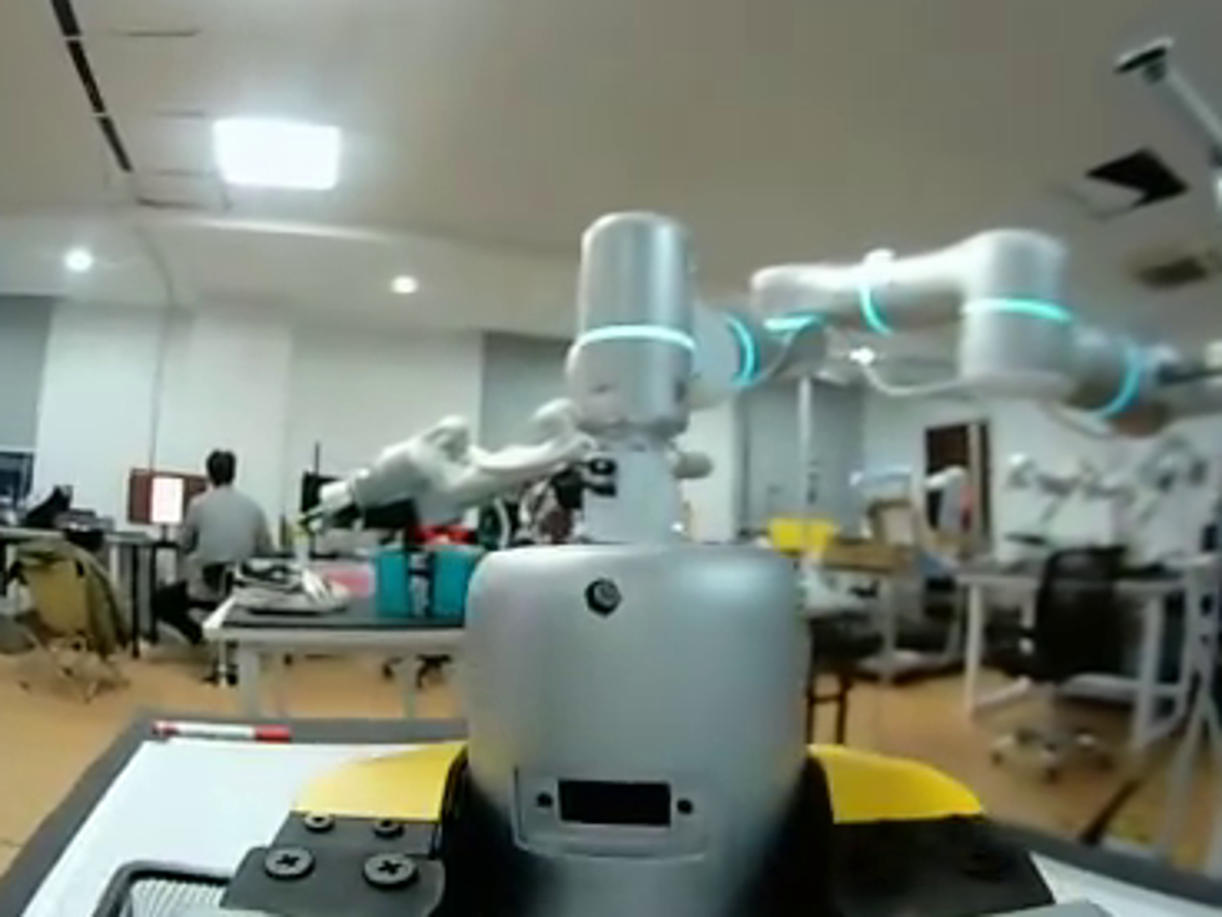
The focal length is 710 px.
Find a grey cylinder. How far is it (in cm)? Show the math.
Position in the image: (629, 360)
Edges: (578, 319), (690, 325)
Apparent span = sqrt((690 - 578)^2 + (325 - 319)^2) = 112 px
True span: about 9.5 cm
Distance = focal length * true span / apparent span = 710 * 9.5 / 112 = 60.2 cm
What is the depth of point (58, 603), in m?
2.450
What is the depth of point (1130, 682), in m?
2.526
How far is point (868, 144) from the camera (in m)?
2.778
